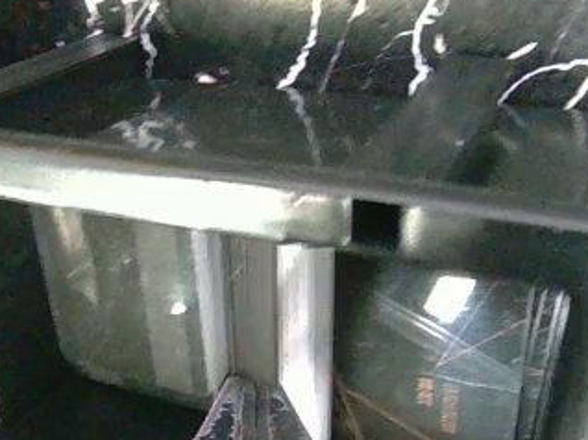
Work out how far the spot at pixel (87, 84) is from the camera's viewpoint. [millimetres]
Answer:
173 mm
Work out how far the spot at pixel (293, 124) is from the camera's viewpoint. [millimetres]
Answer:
146 mm
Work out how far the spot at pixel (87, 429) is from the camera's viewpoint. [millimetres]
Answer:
206 mm
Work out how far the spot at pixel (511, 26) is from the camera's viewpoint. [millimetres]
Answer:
155 mm
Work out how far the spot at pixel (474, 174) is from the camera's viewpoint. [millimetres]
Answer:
124 mm
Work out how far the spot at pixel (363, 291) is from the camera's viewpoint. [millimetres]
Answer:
178 mm
